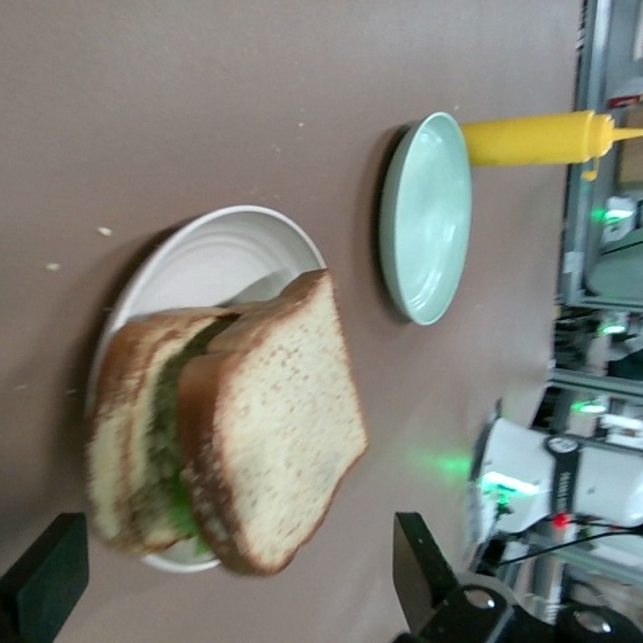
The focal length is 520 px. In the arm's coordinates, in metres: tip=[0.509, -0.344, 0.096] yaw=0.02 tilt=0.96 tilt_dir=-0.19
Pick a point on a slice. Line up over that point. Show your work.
Slice: at (272, 432)
Where the gripper would land: (113, 465)
Error right in the image: about 0.056 m
Error up in the image: about 0.001 m
Image right, in the arm's axes = (cos(yaw), sin(yaw)) = (cos(0.02), sin(0.02)) = (1.000, 0.020)
Image up, in the arm's axes = (-sin(yaw), cos(yaw)) = (-0.020, 1.000)
Move = error right * image right + error up * image up = 0.056 * (1.000, 0.020) + 0.001 * (-0.020, 1.000) = (0.056, 0.002) m
Goal = tip + move = (0.509, -0.344) + (0.056, 0.002) = (0.565, -0.342) m
Distance to move = sqrt(0.056^2 + 0.002^2) = 0.056 m
Already lined up (within 0.02 m)? 0.056 >= 0.02, so no
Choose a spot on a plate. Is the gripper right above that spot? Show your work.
Plate: at (426, 201)
Where the gripper would land: (113, 465)
Error right in the image: about 0.420 m
Error up in the image: about 0.089 m
Image right, in the arm's axes = (cos(yaw), sin(yaw)) = (cos(0.02), sin(0.02)) = (1.000, 0.020)
Image up, in the arm's axes = (-sin(yaw), cos(yaw)) = (-0.020, 1.000)
Move = error right * image right + error up * image up = 0.420 * (1.000, 0.020) + 0.089 * (-0.020, 1.000) = (0.418, 0.097) m
Goal = tip + move = (0.509, -0.344) + (0.418, 0.097) = (0.927, -0.247) m
Distance to move = sqrt(0.418^2 + 0.097^2) = 0.429 m
Lined up (within 0.02 m)? 0.429 >= 0.02, so no
